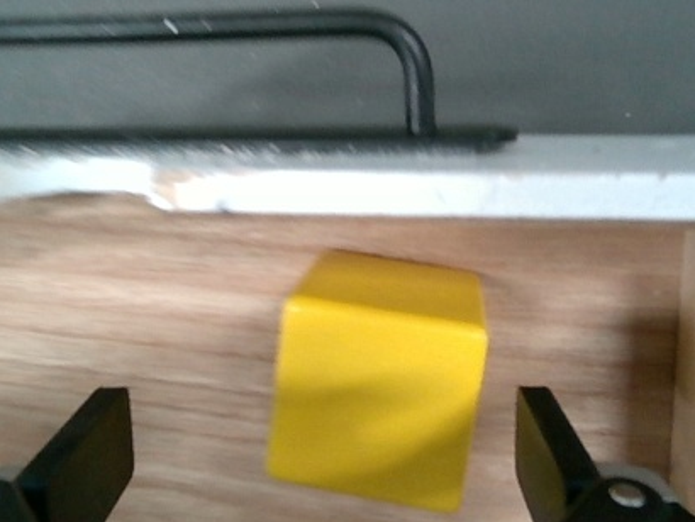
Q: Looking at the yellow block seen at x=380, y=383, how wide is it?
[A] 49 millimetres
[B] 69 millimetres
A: [A] 49 millimetres
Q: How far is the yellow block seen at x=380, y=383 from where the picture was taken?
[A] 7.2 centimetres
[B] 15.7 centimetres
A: [B] 15.7 centimetres
